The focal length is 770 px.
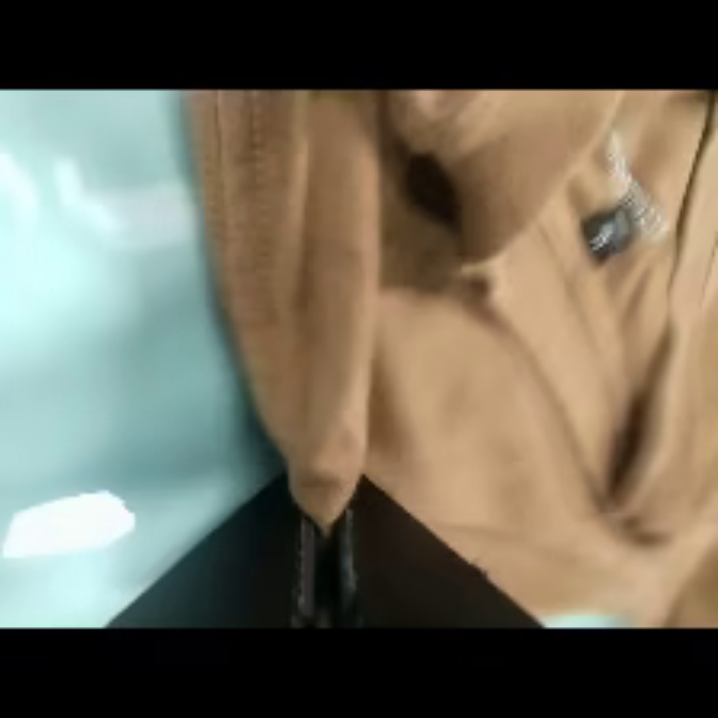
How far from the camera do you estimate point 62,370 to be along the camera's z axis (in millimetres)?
137

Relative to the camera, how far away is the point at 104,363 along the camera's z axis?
141 millimetres

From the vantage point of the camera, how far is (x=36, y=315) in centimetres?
13.0

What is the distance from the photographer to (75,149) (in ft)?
0.403

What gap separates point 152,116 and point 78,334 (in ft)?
0.130

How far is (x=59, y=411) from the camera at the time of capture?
0.140 m

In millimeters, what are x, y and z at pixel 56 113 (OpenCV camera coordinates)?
(-43, -40, 119)

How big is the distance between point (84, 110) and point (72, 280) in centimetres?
2.8

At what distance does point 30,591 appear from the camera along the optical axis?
15.0 centimetres

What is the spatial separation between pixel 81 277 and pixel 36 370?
1.8 centimetres

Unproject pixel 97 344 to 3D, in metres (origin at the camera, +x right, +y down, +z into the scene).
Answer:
(-0.043, -0.005, 0.139)

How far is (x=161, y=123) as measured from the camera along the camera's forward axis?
131 mm

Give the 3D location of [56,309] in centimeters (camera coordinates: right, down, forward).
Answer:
(-4.8, -1.1, 13.2)

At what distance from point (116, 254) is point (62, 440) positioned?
0.119 ft

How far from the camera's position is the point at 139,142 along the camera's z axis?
0.129 meters

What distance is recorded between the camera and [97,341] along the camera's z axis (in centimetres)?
13.9
